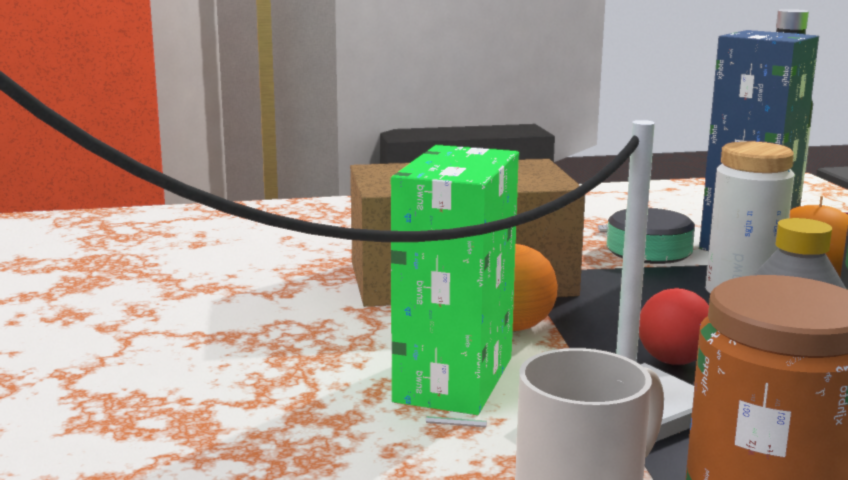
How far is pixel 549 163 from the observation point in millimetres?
969

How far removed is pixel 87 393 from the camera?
72.1cm

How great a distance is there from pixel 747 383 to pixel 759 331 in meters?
0.027

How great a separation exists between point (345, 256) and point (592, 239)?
260mm

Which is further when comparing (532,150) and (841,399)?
(532,150)

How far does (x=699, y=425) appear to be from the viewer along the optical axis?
1.751 ft

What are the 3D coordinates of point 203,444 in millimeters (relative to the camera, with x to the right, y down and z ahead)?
(-141, 130, 654)

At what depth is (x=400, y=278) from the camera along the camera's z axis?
681 mm

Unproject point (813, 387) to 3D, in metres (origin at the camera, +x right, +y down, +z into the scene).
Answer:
(0.185, 0.070, 0.487)

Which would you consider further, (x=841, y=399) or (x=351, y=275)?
(x=351, y=275)

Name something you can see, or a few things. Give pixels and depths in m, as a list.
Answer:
- ball (672,325): 0.742 m

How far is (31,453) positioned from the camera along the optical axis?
64.2 centimetres

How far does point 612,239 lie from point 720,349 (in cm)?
50.9

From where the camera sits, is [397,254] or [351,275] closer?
[397,254]

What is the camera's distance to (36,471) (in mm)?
621

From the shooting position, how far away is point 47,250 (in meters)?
1.022

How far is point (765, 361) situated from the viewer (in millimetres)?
492

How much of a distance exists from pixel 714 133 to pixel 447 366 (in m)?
0.448
